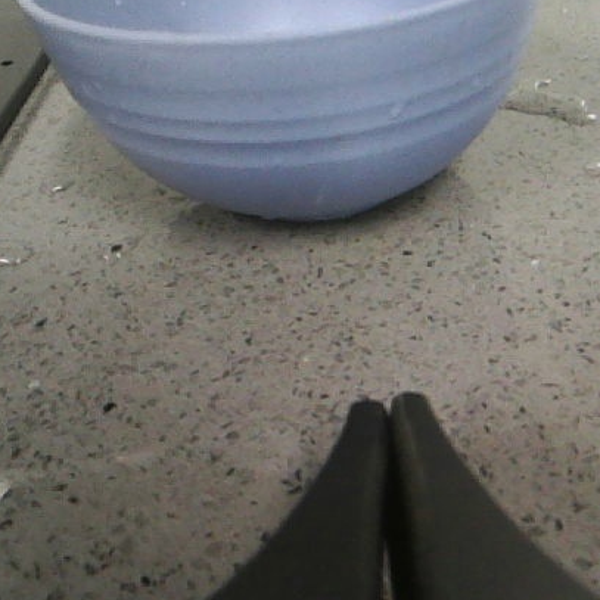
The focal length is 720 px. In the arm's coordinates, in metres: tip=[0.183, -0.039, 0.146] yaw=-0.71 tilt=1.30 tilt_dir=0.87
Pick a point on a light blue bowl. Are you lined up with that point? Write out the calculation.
Light blue bowl: pixel (286, 64)
Spot straight below the gripper: (411, 559)
Offset right in the picture ~ -0.019 m
Offset up in the picture ~ 0.072 m
Picture right, in the arm's axes = (cos(yaw), sin(yaw)) = (cos(-0.71), sin(-0.71)) = (0.758, -0.652)
Picture up, in the arm's axes = (-sin(yaw), cos(yaw)) = (0.652, 0.758)
Move = offset right * picture right + offset up * picture up = -0.019 * (0.758, -0.652) + 0.072 * (0.652, 0.758) = (0.033, 0.067) m
New position = tip + move = (0.183, -0.039) + (0.033, 0.067) = (0.216, 0.028) m
Distance to move = sqrt(0.033**2 + 0.067**2) = 0.075 m
Lined up (within 0.02 m)? 0.075 >= 0.02, so no
